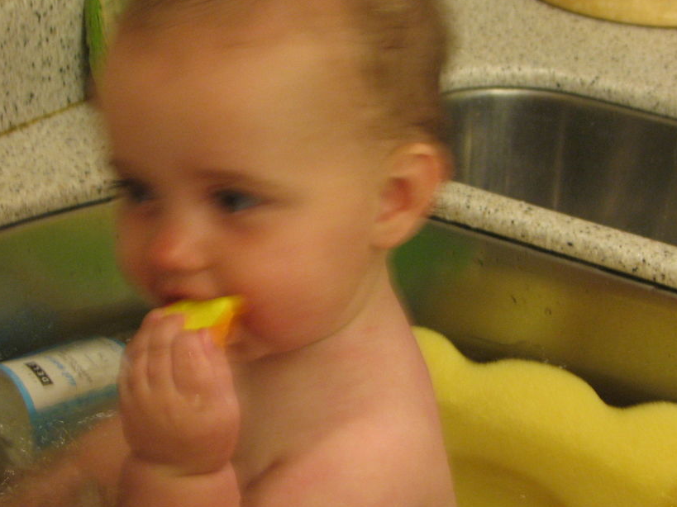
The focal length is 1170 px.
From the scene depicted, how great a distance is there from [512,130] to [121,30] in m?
0.62

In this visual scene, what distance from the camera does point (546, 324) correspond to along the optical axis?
938mm

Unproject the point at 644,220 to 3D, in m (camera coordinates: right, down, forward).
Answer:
(0.30, -0.03, 1.15)

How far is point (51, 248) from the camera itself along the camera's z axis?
93cm

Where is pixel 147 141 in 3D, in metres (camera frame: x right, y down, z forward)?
(-0.10, -0.06, 0.59)

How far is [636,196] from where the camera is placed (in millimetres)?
1149

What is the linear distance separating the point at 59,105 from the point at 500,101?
426mm

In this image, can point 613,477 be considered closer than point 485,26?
Yes

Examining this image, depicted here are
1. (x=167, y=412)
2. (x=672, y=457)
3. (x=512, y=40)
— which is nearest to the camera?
(x=167, y=412)

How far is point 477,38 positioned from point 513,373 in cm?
42

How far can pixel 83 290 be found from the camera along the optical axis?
96 centimetres

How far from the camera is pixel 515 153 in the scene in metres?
1.18

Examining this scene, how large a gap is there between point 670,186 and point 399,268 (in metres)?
0.30

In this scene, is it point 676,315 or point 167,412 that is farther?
point 676,315

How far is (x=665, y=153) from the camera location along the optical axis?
111 centimetres

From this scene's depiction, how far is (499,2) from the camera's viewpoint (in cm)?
130

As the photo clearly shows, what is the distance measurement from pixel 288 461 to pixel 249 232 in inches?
6.4

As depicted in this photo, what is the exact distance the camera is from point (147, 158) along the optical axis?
0.59 metres

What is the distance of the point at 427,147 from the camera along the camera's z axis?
26.5 inches

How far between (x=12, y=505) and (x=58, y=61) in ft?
1.35

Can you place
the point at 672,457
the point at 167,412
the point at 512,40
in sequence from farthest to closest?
the point at 512,40, the point at 672,457, the point at 167,412

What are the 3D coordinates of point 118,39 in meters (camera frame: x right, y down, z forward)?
(-0.12, -0.11, 0.62)

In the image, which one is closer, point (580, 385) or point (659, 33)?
point (580, 385)
